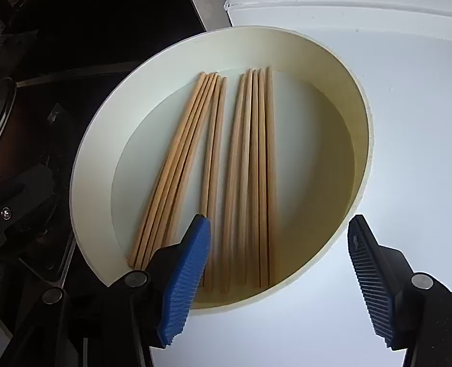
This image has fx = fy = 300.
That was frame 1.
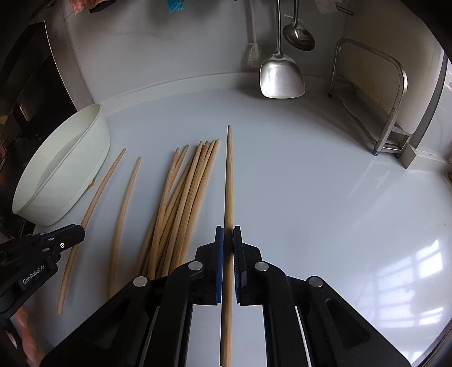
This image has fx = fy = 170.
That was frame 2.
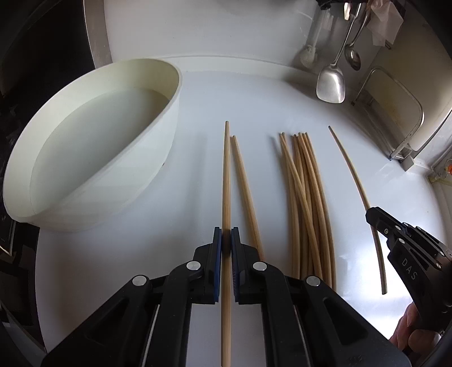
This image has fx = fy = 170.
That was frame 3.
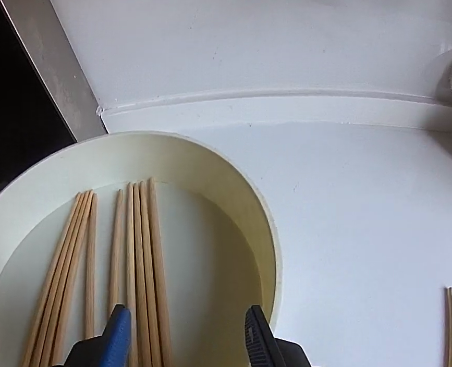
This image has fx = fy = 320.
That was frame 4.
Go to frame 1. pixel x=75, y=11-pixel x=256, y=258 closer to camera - Pixel x=256, y=258
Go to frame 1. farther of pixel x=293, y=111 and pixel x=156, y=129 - Pixel x=156, y=129
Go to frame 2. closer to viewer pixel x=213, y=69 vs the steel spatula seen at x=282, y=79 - The steel spatula seen at x=282, y=79
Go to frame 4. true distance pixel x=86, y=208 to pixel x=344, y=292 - 24.8 centimeters
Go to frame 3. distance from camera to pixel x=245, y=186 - 18.6 centimeters
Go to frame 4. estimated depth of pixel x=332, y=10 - 29.0 centimeters
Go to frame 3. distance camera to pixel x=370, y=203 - 19.8 centimeters
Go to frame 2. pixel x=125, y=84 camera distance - 34.0 centimeters
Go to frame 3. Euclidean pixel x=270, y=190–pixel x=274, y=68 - 31.9 centimeters
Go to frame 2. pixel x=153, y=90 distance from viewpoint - 36.0 centimeters
